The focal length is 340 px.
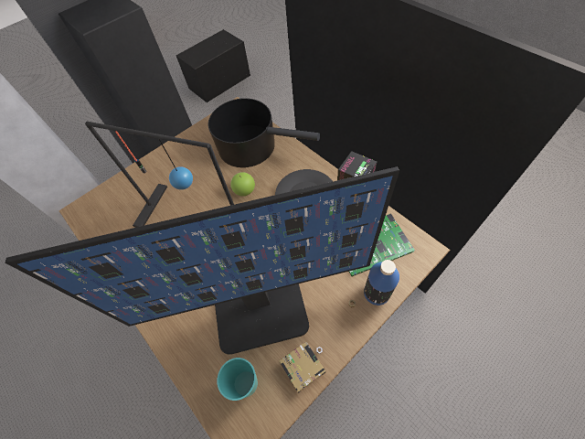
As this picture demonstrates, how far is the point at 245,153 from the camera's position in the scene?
1.034m

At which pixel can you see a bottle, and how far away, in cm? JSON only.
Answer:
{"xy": [381, 283], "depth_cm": 72.8}

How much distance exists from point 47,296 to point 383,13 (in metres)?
2.155

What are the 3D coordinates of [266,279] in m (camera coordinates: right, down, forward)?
(-0.052, 0.120, 0.673)

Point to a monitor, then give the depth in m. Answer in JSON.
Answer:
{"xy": [226, 260], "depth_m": 0.566}

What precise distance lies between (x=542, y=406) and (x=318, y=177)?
57.20 inches

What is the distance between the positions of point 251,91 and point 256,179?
74.49 inches

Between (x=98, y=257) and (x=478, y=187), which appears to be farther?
(x=478, y=187)

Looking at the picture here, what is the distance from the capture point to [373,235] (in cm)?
61.9

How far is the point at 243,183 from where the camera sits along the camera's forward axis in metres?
0.981

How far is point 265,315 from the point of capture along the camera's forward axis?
826 mm

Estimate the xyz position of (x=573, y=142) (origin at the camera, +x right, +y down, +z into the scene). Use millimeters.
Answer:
(1858, -511, 2216)

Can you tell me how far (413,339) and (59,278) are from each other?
1.570m

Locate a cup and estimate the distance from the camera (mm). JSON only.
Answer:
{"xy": [237, 379], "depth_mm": 762}

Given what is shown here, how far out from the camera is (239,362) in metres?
0.712

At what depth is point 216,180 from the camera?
1.073 meters

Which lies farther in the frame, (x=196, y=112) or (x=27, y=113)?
(x=196, y=112)

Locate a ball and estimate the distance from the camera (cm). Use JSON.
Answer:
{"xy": [180, 178], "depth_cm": 80.6}

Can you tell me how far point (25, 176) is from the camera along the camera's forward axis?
131.9 cm

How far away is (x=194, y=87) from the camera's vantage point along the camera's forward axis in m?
2.665
